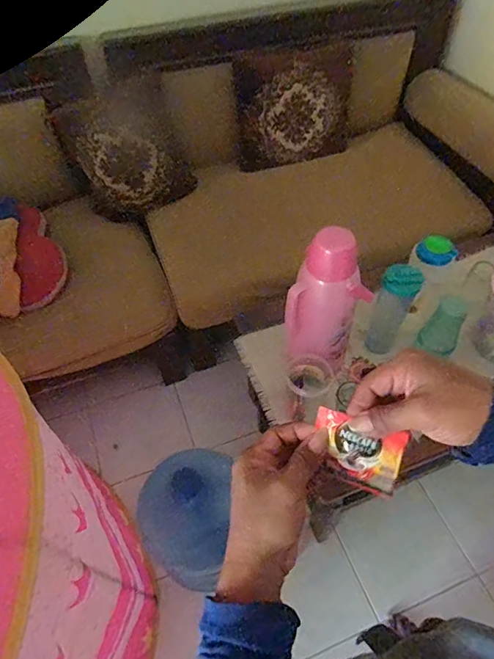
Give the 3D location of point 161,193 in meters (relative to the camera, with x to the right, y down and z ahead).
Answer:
(-0.271, -0.432, 1.400)

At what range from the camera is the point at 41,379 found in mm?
1314

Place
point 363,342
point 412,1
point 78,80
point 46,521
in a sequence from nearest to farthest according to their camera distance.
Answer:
1. point 46,521
2. point 363,342
3. point 78,80
4. point 412,1

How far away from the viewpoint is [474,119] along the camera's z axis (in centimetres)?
143.6

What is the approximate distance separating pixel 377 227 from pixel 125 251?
0.864 metres

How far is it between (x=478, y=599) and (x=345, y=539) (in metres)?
0.324

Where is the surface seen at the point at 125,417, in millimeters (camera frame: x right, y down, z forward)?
(-400, 291, 1455)

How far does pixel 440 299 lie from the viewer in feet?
3.355

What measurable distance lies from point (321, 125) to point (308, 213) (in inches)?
11.16

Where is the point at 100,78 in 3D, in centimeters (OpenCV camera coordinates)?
(-42.9, -73.1, 128.9)

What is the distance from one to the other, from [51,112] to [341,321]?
40.17 inches

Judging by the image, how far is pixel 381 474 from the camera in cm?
35.4

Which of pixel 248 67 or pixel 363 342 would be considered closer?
pixel 363 342

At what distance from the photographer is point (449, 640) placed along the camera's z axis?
12.50 inches

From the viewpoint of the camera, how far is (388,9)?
1.483 meters

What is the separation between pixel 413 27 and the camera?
59.11 inches

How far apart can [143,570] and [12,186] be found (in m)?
1.144

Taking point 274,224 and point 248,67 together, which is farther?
point 274,224

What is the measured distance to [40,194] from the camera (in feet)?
4.305

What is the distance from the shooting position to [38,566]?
526 millimetres

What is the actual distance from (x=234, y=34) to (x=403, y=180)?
691 millimetres

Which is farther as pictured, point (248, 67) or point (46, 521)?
point (248, 67)

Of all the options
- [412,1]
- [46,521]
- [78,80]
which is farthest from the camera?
[412,1]
